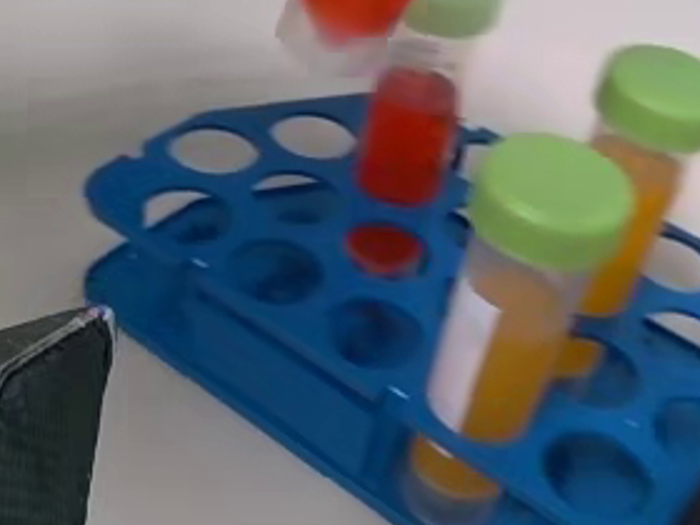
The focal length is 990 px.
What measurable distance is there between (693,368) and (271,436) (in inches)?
4.84

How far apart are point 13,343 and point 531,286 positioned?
0.14m

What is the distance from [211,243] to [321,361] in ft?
0.17

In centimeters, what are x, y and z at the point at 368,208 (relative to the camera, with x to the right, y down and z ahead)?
(0.5, -1.6, 30.9)

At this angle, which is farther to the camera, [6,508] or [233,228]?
[233,228]

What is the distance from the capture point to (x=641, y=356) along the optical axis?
11.03 inches

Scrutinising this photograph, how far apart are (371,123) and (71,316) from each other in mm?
217

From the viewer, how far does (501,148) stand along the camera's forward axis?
0.21 meters

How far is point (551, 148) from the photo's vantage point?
213 millimetres

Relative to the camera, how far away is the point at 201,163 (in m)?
0.34

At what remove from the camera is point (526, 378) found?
229 mm

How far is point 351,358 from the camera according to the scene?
0.886 feet

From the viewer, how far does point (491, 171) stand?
20.5 cm

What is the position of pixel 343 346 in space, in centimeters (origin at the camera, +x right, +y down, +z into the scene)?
(-0.2, 2.3, 27.1)

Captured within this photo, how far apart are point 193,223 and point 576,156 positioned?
0.14m

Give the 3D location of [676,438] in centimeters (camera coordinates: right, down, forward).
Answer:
(8.5, 4.7, 26.2)

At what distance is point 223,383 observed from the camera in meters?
0.29

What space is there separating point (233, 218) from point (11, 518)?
225 mm

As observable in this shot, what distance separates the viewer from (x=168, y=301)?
0.29 m

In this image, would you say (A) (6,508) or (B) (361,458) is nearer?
(A) (6,508)
